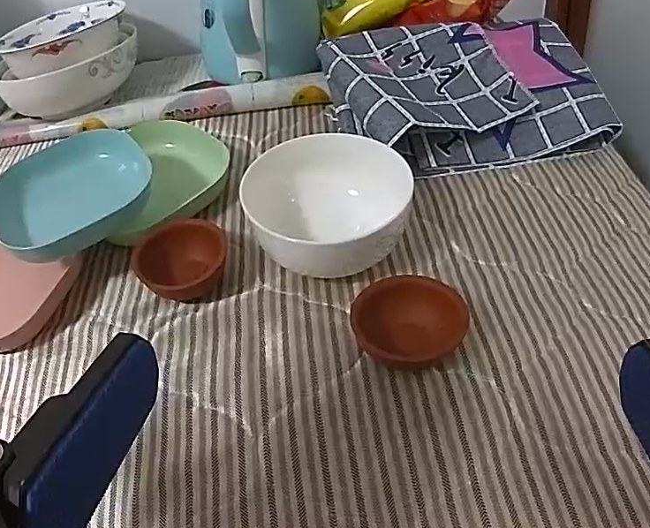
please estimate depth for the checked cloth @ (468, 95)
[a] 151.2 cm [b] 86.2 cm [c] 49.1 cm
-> c
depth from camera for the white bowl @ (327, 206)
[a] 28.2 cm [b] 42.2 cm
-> b
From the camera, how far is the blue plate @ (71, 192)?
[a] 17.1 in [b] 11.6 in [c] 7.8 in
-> a
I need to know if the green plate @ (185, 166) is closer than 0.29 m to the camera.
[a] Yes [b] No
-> b
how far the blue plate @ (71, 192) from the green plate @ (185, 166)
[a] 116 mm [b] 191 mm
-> a
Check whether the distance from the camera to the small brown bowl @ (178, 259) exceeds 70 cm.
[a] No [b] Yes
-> a
